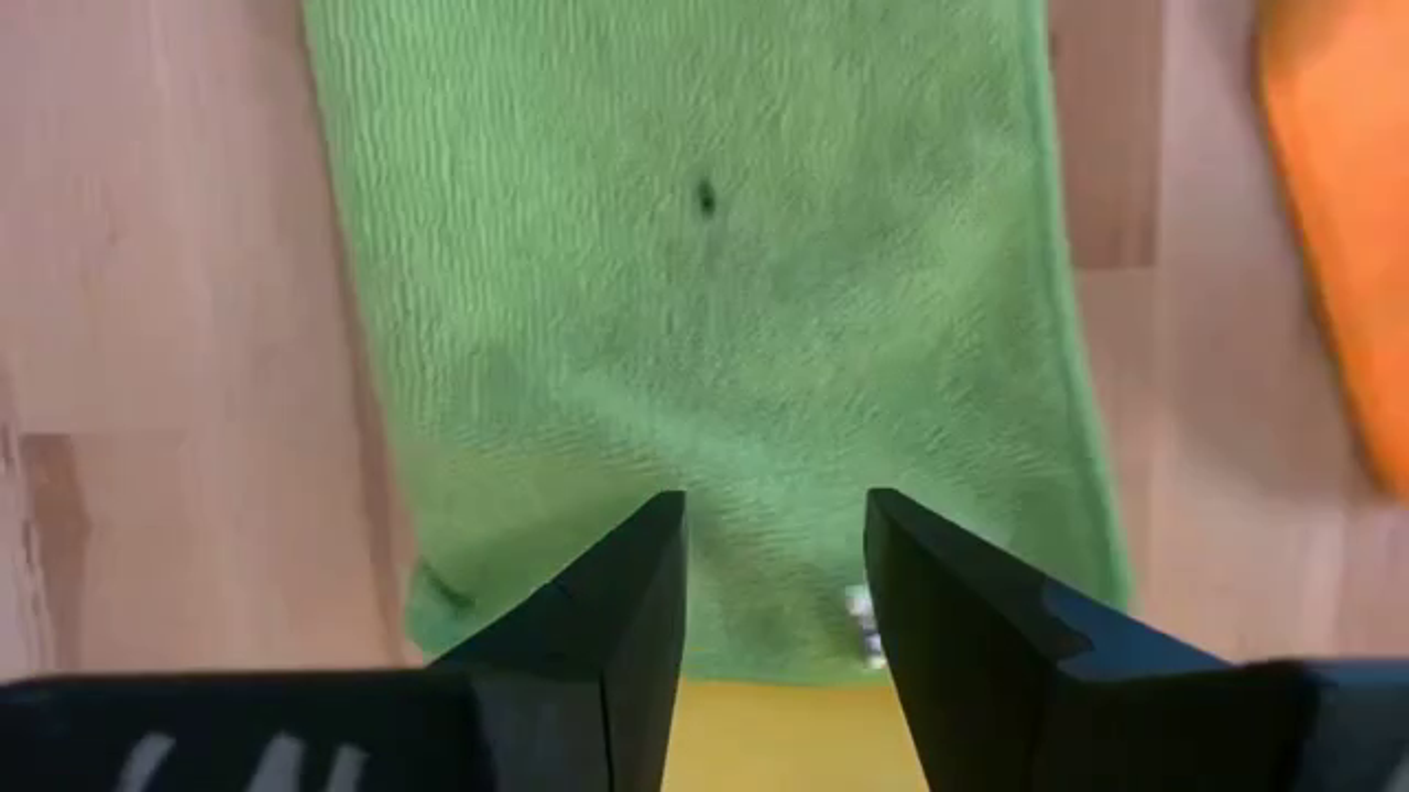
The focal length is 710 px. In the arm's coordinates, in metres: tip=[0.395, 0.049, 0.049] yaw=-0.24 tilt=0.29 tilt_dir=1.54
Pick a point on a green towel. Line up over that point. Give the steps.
Green towel: pixel (701, 207)
Going straight down, the gripper lands at: (780, 472)
Gap right in the image ≈ -0.016 m
Gap up in the image ≈ 0.055 m
Image right, in the arm's axes = (cos(yaw), sin(yaw)) = (cos(-0.24), sin(-0.24)) = (0.971, -0.238)
Image up, in the arm's axes = (-sin(yaw), cos(yaw)) = (0.238, 0.971)
Move = gap right × image right + gap up × image up = -0.016 × (0.971, -0.238) + 0.055 × (0.238, 0.971) = (-0.002, 0.057) m
New position = tip + move = (0.395, 0.049) + (-0.002, 0.057) = (0.393, 0.106) m
Length of the move = √((-0.002)² + 0.057²) = 0.057 m
Already lined up (within 0.02 m)? 0.057 ≥ 0.02, so no
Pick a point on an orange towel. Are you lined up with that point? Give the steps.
Orange towel: pixel (1333, 42)
Going straight down, the gripper lands at: (780, 472)
Gap right in the image ≈ 0.109 m
Gap up in the image ≈ 0.087 m
Image right, in the arm's axes = (cos(yaw), sin(yaw)) = (cos(-0.24), sin(-0.24)) = (0.971, -0.238)
Image up, in the arm's axes = (-sin(yaw), cos(yaw)) = (0.238, 0.971)
Move = gap right × image right + gap up × image up = 0.109 × (0.971, -0.238) + 0.087 × (0.238, 0.971) = (0.127, 0.059) m
New position = tip + move = (0.395, 0.049) + (0.127, 0.059) = (0.522, 0.108) m
Length of the move = √(0.127² + 0.059²) = 0.140 m
Lined up (within 0.02 m)? 0.140 ≥ 0.02, so no
